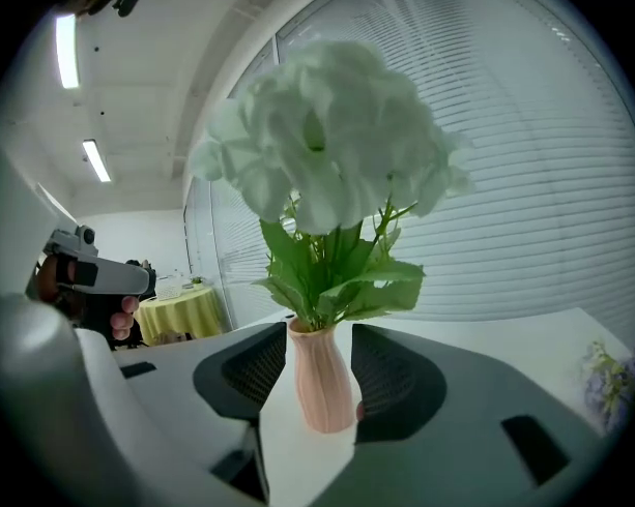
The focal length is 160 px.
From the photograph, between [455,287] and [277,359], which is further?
[455,287]

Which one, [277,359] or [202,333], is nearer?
[277,359]

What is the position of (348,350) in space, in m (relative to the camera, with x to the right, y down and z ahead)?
(0.062, 0.195, 0.283)

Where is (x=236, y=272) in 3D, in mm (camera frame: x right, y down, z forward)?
(-533, 128, 965)

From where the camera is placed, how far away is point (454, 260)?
0.845 ft

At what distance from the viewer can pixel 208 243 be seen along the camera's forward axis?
137.1 centimetres

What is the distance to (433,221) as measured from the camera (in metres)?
0.277

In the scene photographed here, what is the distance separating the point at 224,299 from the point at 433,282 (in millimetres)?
1507

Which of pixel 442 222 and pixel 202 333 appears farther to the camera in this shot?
pixel 202 333

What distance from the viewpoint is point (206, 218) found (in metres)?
1.347

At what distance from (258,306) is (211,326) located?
0.864 metres

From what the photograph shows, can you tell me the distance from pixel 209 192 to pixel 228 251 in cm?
69.7

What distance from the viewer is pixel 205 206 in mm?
1354

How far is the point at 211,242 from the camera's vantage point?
1291 millimetres

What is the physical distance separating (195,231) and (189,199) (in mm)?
938

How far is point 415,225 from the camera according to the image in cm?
30.3

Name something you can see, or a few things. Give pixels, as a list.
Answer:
- pink ribbed vase [321, 379]

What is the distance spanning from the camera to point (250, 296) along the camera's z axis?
2.897 ft
